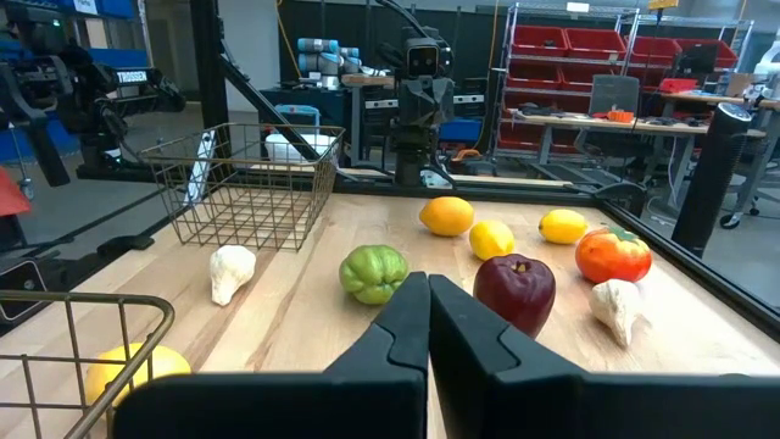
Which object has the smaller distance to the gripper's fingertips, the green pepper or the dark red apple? dark red apple
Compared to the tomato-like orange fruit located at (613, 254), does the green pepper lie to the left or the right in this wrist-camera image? left
